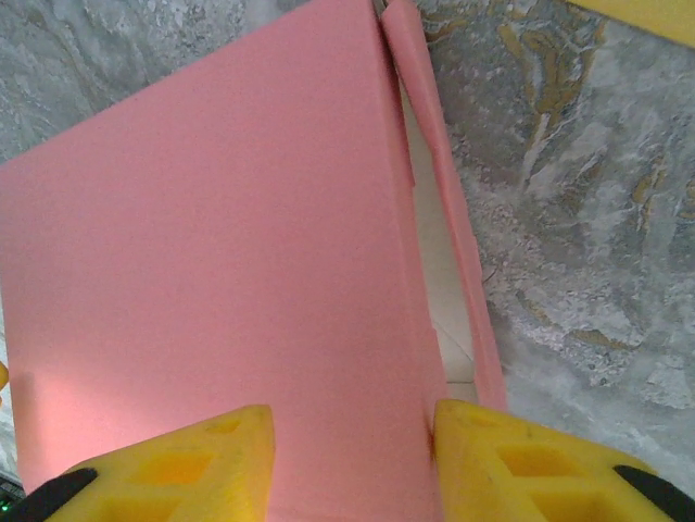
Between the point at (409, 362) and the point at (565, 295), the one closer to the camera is the point at (409, 362).
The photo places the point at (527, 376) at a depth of 155 mm.
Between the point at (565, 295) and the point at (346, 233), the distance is 78 mm.
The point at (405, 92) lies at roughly 119 mm from the camera.
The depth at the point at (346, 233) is 111 mm.
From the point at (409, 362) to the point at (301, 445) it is 43 mm.
